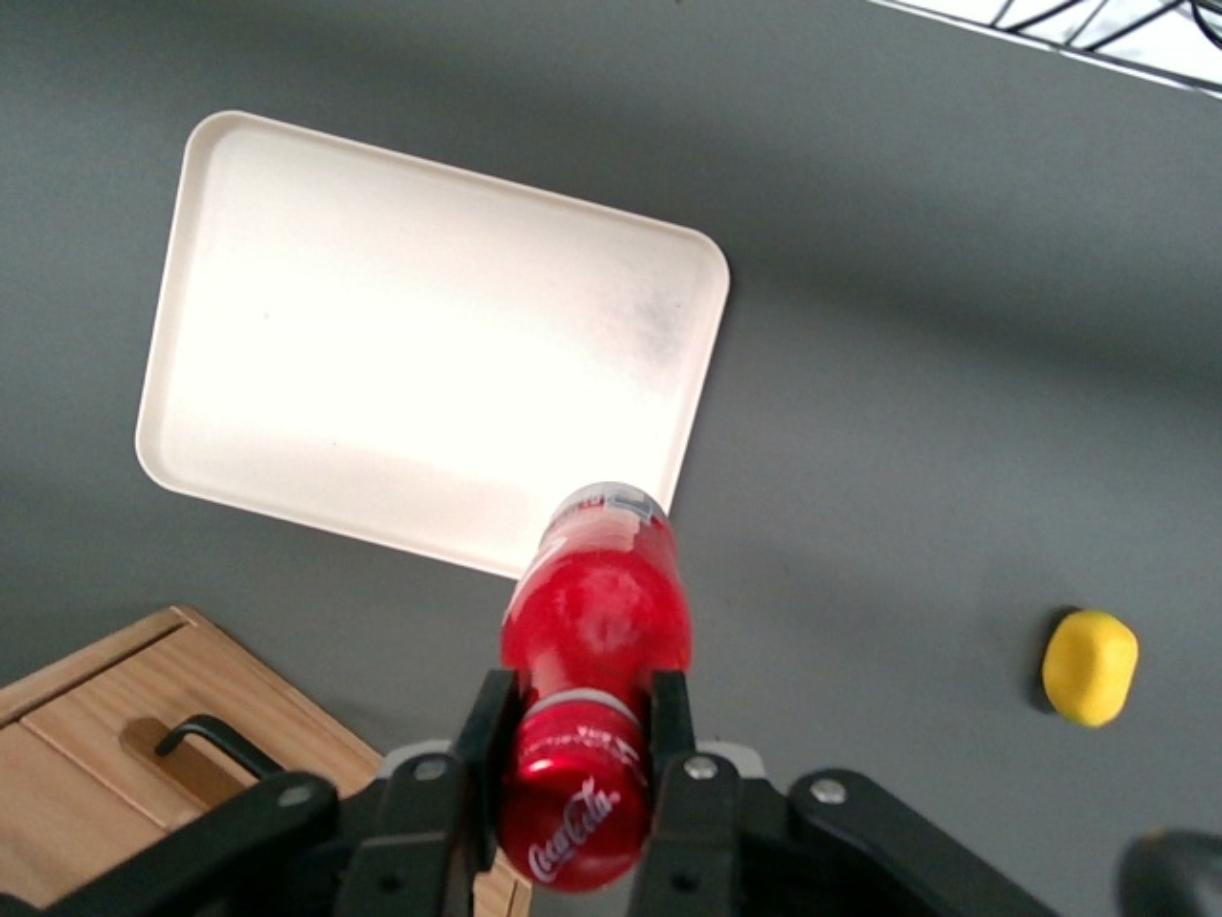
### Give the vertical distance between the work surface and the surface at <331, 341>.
approx. 0.000 m

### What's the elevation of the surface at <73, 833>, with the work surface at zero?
approx. 0.196 m

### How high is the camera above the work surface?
approx. 0.527 m

